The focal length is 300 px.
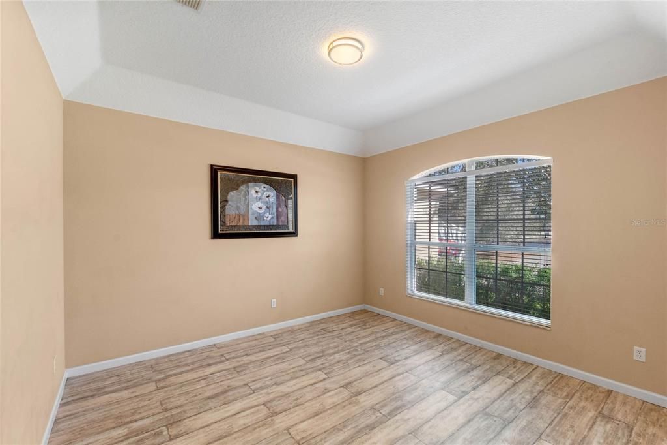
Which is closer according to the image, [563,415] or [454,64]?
[563,415]

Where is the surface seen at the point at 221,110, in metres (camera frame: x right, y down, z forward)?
(-1.29, -1.29, 3.44)

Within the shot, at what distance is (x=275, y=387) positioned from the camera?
8.45 ft

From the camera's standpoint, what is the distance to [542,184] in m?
3.01

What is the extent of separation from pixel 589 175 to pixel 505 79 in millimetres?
1195

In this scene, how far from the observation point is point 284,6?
2.00 m

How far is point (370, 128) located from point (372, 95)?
118 cm

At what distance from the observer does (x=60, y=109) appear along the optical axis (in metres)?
2.60

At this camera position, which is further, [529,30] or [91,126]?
[91,126]

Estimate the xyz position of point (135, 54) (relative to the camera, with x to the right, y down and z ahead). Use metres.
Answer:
(-1.70, -1.44, 2.54)

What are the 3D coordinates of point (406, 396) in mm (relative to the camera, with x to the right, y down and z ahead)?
(602, 1426, 2438)

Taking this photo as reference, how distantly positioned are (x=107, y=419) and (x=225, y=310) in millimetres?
1515

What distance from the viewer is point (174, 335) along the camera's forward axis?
10.6ft

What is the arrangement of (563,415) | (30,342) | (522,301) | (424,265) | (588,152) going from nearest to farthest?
1. (30,342)
2. (563,415)
3. (588,152)
4. (522,301)
5. (424,265)

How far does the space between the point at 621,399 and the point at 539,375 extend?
55 cm

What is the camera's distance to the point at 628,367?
2441 millimetres

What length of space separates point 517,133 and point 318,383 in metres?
3.17

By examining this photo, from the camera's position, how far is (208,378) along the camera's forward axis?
2.72 m

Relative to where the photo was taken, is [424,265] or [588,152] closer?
[588,152]

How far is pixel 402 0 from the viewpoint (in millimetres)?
1953

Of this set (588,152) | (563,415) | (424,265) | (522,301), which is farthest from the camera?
(424,265)

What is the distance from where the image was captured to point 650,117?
2344mm

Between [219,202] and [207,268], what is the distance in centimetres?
78
